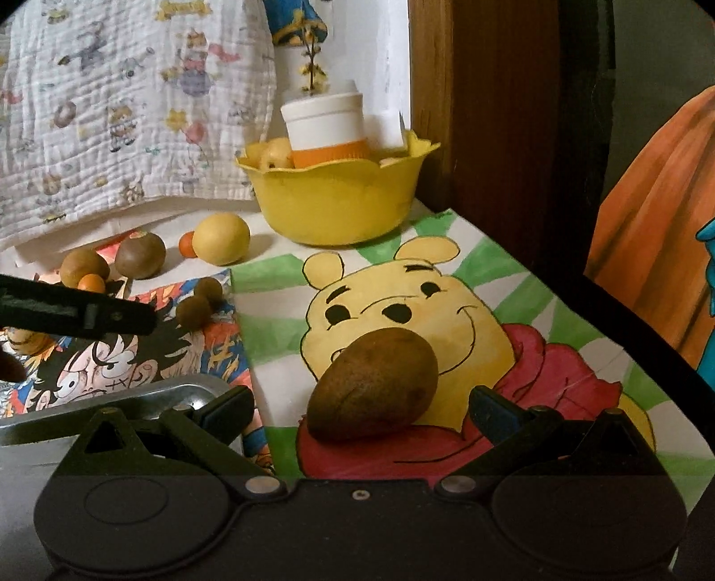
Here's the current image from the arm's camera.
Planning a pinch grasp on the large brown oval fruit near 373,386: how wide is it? 6.5 centimeters
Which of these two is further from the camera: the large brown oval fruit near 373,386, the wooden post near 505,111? The wooden post
